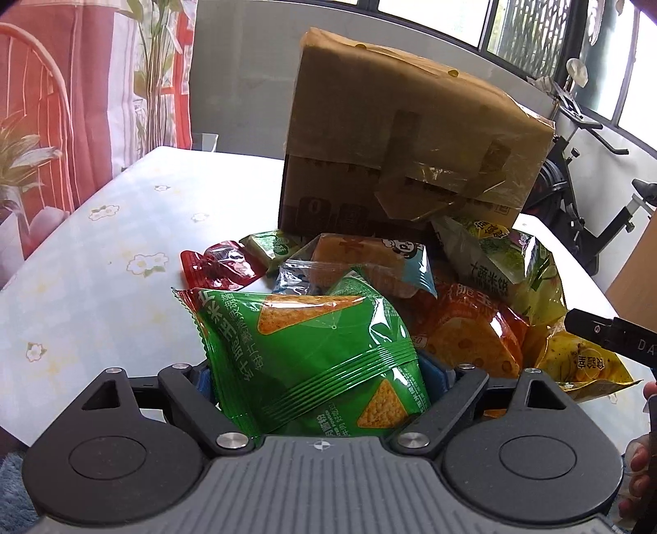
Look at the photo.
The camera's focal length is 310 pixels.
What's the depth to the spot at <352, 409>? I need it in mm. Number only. 88
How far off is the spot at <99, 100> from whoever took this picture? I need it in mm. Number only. 343
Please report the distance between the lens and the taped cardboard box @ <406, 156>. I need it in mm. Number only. 286
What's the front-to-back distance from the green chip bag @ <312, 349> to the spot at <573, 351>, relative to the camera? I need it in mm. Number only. 84
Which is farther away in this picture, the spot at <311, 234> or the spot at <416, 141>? spot at <311, 234>
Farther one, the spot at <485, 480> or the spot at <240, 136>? spot at <240, 136>
